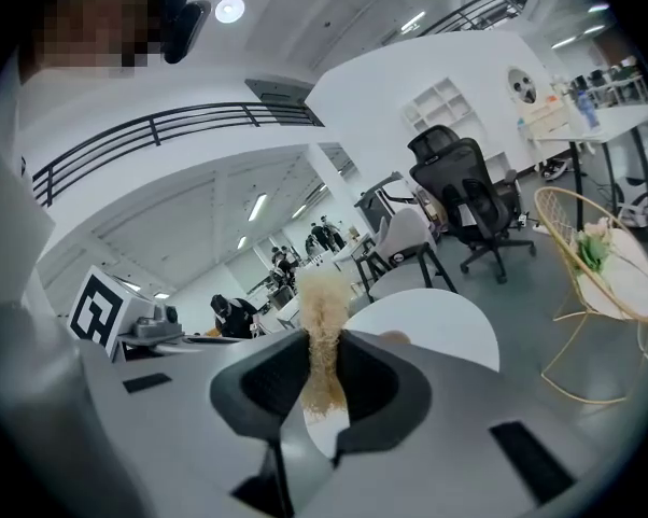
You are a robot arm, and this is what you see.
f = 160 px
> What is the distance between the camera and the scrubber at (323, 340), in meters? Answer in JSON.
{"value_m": 0.10}
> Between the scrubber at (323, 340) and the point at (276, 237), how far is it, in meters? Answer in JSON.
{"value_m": 6.00}
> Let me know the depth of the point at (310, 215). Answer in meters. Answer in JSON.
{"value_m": 5.68}
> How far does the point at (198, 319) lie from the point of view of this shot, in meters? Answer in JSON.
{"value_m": 4.44}
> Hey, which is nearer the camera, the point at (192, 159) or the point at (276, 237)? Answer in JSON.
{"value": "point at (192, 159)"}
